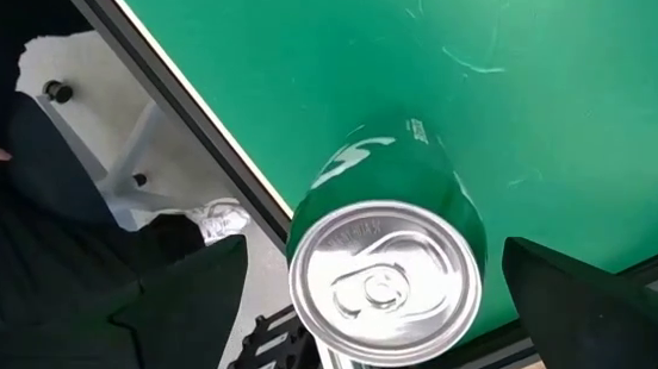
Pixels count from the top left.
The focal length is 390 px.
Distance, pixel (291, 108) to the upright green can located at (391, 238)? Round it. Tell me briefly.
The distance is about 14 cm.
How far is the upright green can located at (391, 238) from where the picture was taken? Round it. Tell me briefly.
Looks like 10 cm.
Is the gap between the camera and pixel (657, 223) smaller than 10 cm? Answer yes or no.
no
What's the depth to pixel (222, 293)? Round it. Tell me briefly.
The depth is 9 cm.
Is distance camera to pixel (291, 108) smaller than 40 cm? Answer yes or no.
yes
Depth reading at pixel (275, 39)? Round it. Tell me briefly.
Close to 21 cm.
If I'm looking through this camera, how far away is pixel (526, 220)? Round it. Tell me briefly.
It's about 22 cm away.
